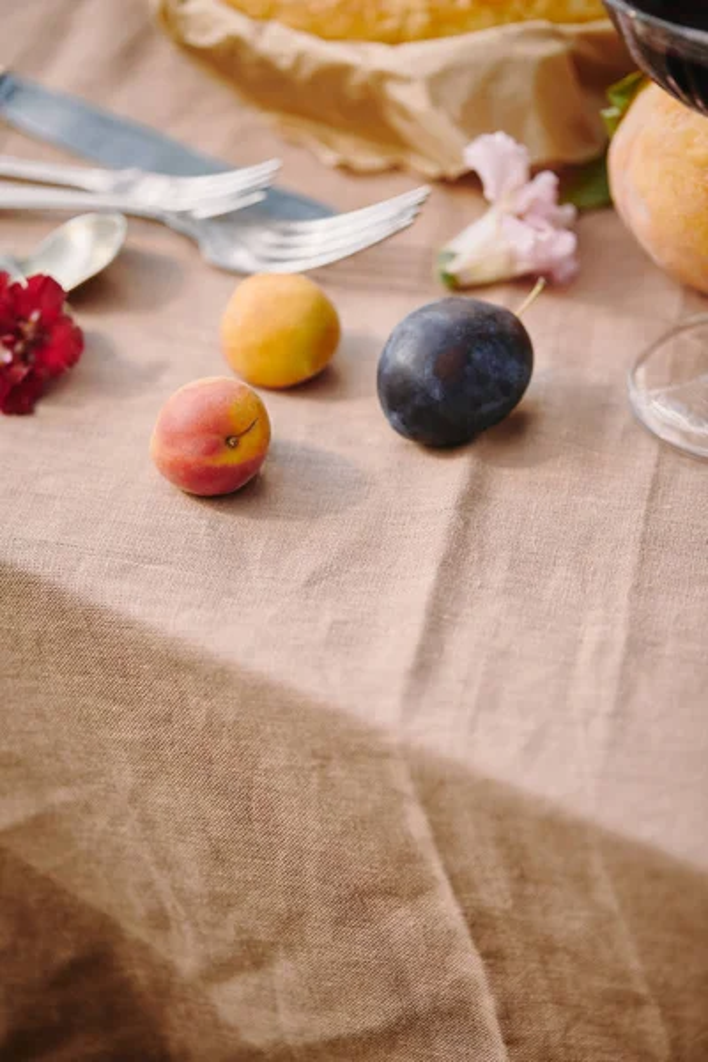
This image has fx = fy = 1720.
The breadth of the pink flower located at <512, 222> is about 44 millimetres.
The camera's distance to the pink flower located at <512, 222> comes out to 579 millimetres.
The pink flower located at <512, 222> lies at a distance from the dark purple plum located at <454, 370> of about 98 millimetres.
As far as I can tell, the silver fork located at <298, 236> is 606 millimetres from the camera.
The real width of the dark purple plum located at <454, 370> is roughly 48 millimetres.
A gripper closing on the yellow apricot located at <278, 330> needs an opening of about 37 millimetres.
